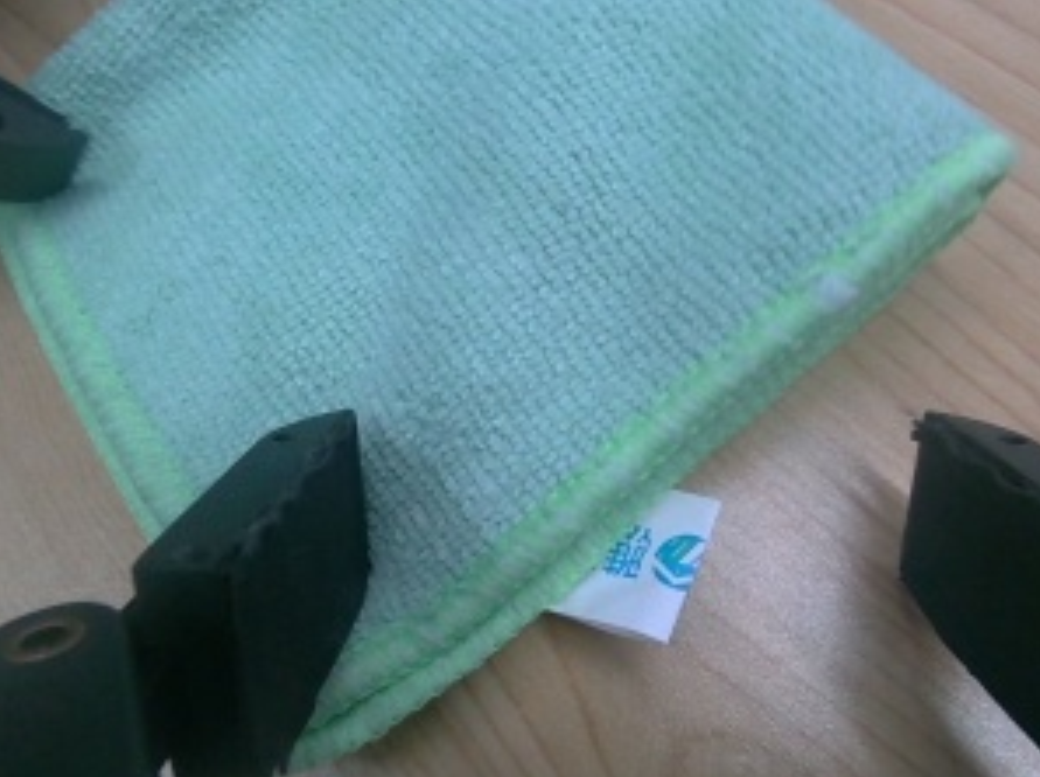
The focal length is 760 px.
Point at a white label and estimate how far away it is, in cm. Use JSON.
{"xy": [653, 561], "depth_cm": 8.8}
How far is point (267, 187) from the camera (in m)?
0.107
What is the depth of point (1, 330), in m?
0.129
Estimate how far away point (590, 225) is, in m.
0.094
